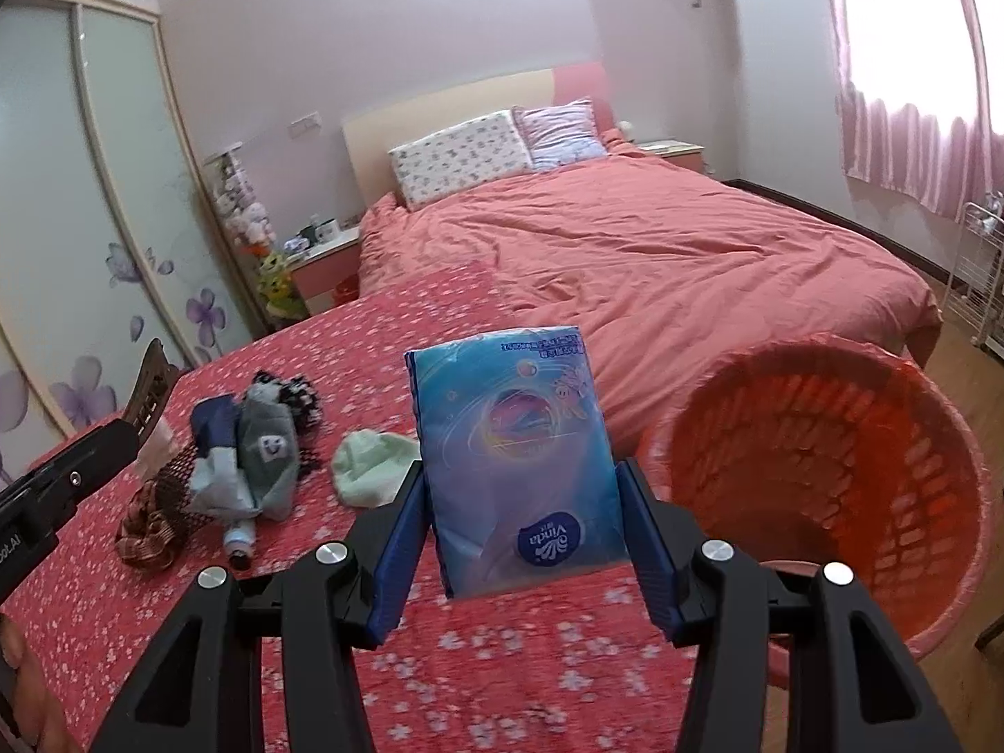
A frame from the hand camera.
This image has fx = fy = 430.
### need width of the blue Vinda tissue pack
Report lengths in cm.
4.9 centimetres

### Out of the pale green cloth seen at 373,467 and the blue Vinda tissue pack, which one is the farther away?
the pale green cloth

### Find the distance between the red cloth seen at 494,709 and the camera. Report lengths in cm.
14.3 centimetres

